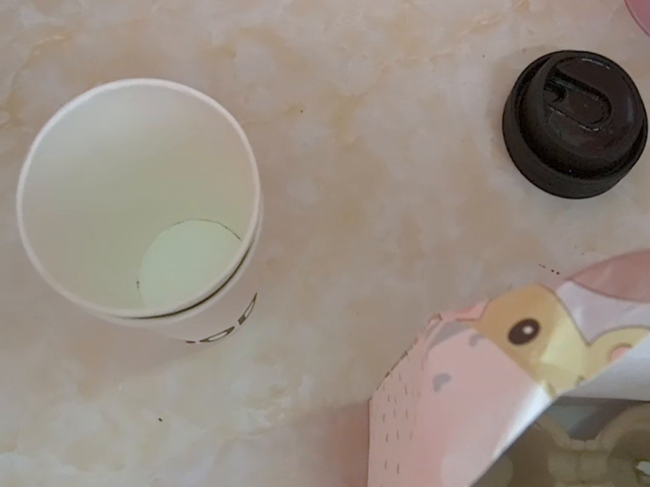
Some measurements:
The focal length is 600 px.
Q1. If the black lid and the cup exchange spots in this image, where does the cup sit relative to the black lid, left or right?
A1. right

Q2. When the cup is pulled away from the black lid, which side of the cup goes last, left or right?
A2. right

